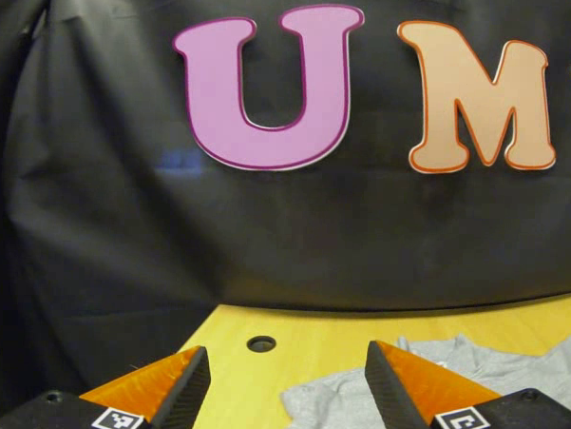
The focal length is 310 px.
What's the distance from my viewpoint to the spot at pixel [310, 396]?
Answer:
Close to 34.7 centimeters.
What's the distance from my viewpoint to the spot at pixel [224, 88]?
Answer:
Close to 44.0 centimeters.
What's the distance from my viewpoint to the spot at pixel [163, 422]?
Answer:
Close to 6.6 centimeters.
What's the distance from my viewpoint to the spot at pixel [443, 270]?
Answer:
Close to 48.8 centimeters.
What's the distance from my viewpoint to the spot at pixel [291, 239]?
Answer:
Close to 49.5 centimeters.
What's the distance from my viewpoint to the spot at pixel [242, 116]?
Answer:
Close to 44.8 centimeters.
